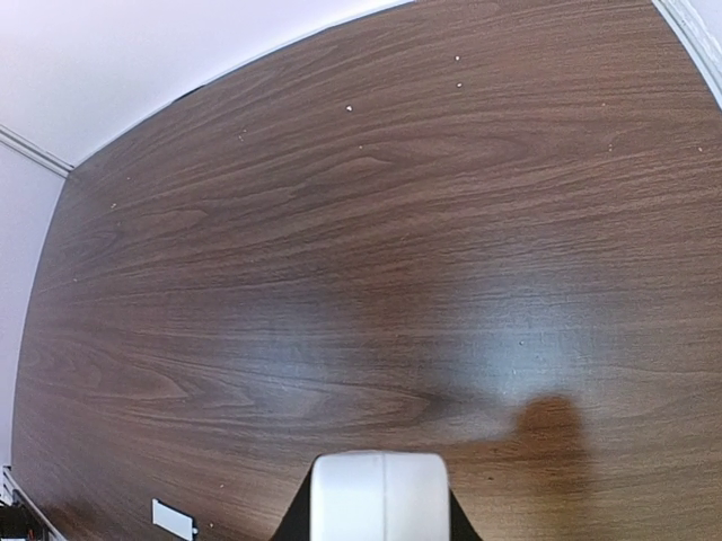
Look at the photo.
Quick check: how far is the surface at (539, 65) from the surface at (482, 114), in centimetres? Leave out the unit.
7.6
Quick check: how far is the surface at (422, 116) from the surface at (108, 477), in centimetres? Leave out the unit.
51.2
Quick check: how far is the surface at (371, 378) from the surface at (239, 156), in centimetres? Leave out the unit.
28.1
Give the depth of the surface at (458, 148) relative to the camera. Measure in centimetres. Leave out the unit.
28.0
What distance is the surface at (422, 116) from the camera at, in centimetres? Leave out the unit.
30.5
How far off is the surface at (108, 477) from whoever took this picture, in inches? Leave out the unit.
13.0
